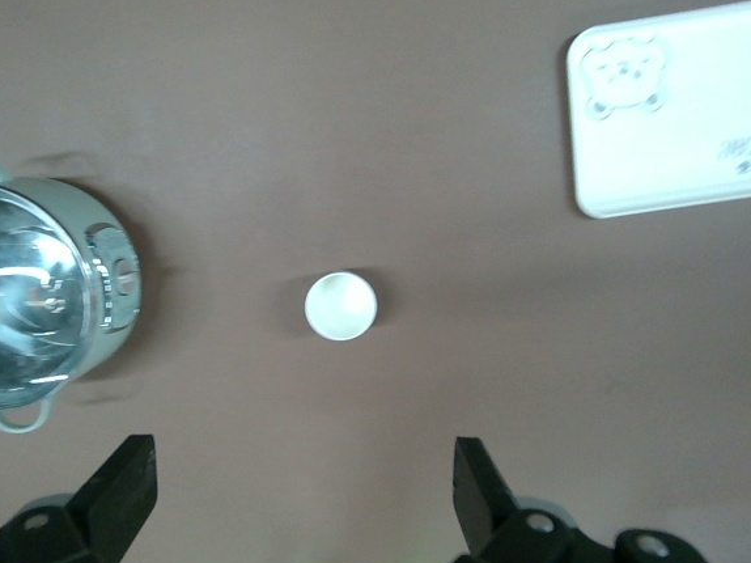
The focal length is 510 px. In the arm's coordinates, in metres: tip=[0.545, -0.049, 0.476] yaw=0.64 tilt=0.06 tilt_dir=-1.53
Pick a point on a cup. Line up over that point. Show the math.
Cup: pixel (342, 305)
Where the gripper would land: (338, 281)
Offset right in the image ≈ 0.004 m
Offset up in the image ≈ -0.027 m
Image right, in the arm's axes = (cos(yaw), sin(yaw)) = (cos(0.64), sin(0.64)) = (0.802, 0.597)
Image up, in the arm's axes = (-sin(yaw), cos(yaw)) = (-0.597, 0.802)
Move = offset right · image right + offset up · image up = 0.004 · (0.802, 0.597) + (-0.027) · (-0.597, 0.802) = (0.019, -0.019) m
New position = tip + move = (0.545, -0.049) + (0.019, -0.019) = (0.564, -0.068) m
Distance to move = √(0.019² + (-0.019)²) = 0.027 m
Lined up already (within 0.02 m)? 0.027 ≥ 0.02, so no
